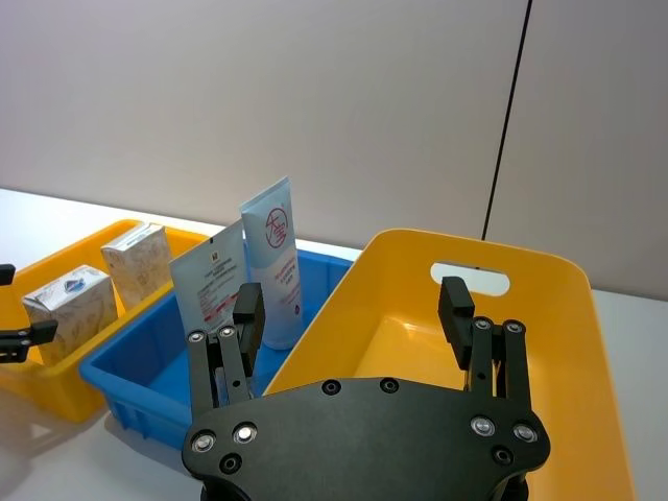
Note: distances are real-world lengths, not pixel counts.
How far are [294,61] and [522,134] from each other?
11.64 inches

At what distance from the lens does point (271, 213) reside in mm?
361

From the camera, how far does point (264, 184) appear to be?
0.642 meters

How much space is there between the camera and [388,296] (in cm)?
47.9

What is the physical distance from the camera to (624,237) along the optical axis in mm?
501

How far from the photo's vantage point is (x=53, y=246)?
648 millimetres

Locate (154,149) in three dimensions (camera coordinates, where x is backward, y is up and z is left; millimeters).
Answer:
(-676, 163, 300)

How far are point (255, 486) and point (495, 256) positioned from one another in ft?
1.184

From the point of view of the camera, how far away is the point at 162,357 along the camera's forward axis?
1.353 feet

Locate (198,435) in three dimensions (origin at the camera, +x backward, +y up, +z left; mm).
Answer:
(-114, -52, 38)

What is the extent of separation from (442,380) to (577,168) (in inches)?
11.65

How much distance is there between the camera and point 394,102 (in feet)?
1.681

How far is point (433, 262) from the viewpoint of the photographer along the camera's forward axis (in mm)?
436

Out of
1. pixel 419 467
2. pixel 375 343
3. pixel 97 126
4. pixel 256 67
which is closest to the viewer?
pixel 419 467

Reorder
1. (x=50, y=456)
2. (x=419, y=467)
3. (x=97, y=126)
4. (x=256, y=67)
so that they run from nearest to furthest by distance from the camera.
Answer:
(x=419, y=467)
(x=50, y=456)
(x=256, y=67)
(x=97, y=126)

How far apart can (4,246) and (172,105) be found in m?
0.351

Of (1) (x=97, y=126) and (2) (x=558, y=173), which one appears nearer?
(2) (x=558, y=173)

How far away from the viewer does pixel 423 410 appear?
11.3 centimetres

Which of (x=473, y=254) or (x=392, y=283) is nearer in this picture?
(x=473, y=254)

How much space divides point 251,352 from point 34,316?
314 mm

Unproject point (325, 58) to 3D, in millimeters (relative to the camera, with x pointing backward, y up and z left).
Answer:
(-511, 237, 14)

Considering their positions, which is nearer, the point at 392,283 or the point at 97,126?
the point at 392,283

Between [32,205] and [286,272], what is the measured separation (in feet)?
2.152
